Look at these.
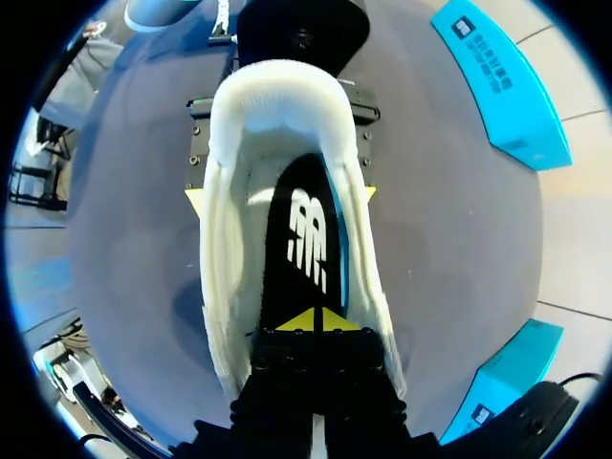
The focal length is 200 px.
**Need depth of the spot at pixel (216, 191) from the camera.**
Roughly 68 millimetres.

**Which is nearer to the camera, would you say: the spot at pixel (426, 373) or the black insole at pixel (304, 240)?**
That's the black insole at pixel (304, 240).

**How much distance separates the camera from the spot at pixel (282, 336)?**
I'd say 83 millimetres.

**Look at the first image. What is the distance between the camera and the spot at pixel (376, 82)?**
Close to 173 millimetres.

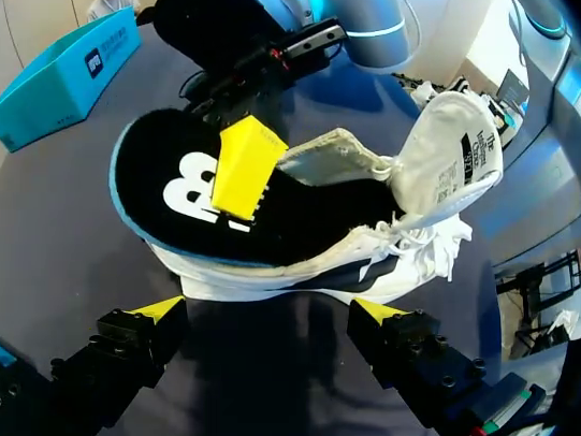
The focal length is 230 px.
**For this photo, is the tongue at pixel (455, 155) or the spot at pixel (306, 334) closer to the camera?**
Closer: the tongue at pixel (455, 155)

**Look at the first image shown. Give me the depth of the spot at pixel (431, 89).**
189 millimetres or so.

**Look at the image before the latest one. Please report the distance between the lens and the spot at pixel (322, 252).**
Estimated at 117 millimetres.

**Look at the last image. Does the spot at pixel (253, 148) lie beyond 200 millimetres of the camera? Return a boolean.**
false

